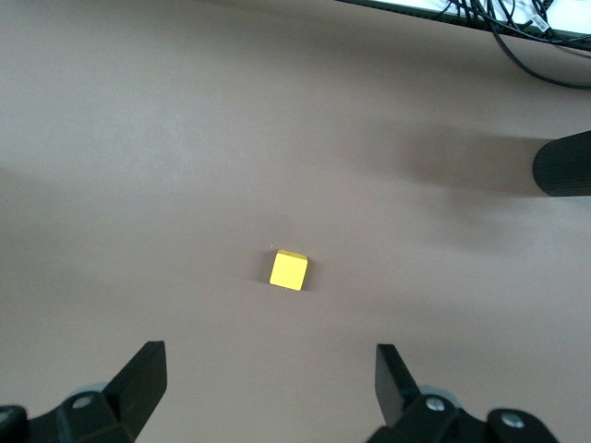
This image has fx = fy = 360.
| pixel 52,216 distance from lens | 599 millimetres |
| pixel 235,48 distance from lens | 580 millimetres |
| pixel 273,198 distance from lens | 594 millimetres |
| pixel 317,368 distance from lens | 611 millimetres |
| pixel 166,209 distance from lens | 597 millimetres |
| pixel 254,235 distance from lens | 598 millimetres |
